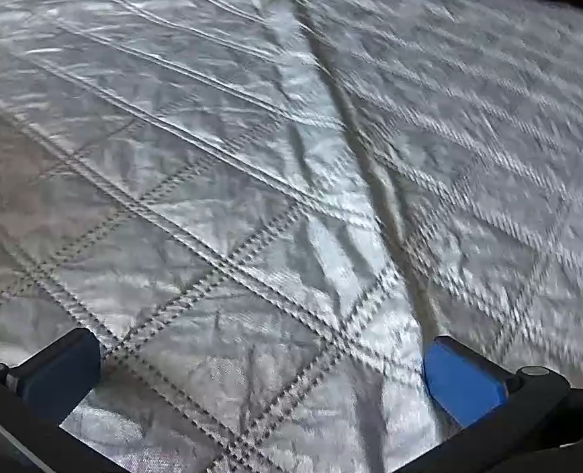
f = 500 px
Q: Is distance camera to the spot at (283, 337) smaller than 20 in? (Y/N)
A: Y
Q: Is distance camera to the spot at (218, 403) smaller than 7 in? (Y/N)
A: Y
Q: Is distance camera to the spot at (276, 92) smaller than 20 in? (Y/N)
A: Y
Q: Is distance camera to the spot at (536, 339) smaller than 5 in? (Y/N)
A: N
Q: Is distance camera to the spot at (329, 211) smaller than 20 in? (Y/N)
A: Y
